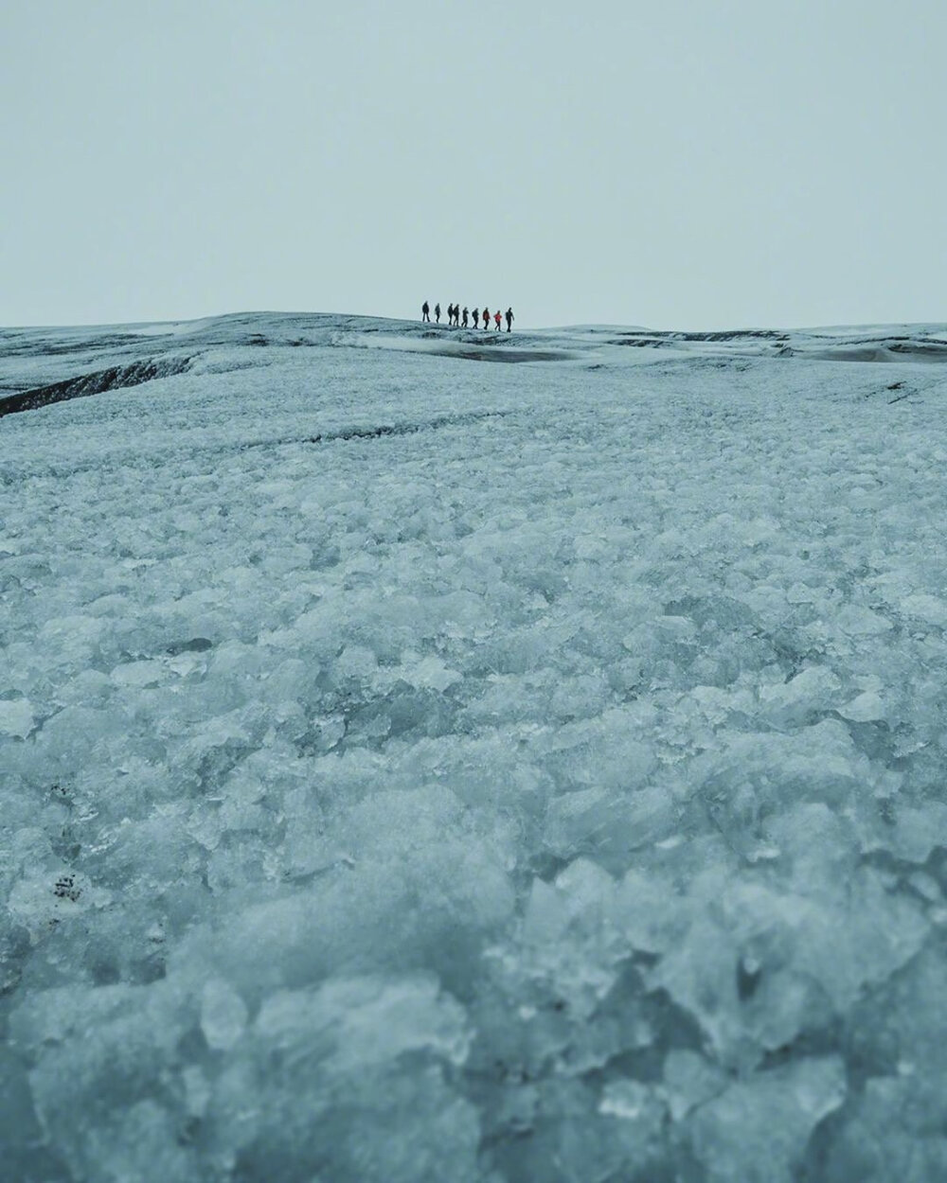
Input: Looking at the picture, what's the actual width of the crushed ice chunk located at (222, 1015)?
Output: 2.3 cm
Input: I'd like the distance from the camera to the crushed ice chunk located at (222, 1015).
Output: 42.9 cm
